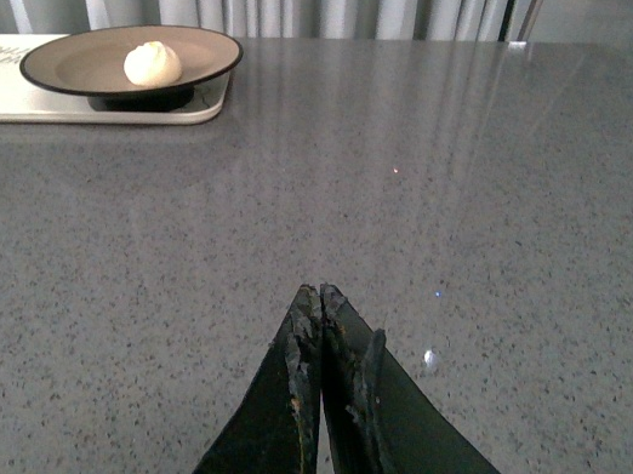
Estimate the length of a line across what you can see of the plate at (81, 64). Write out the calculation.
True span ≈ 21.6 cm
Edge pixels: (21, 70), (241, 55)
Span in pixels = sqrt((241 - 21)^2 + (70 - 55)^2) = 221 px
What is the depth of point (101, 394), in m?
0.228
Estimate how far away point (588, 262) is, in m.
0.308
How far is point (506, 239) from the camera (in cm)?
32.7
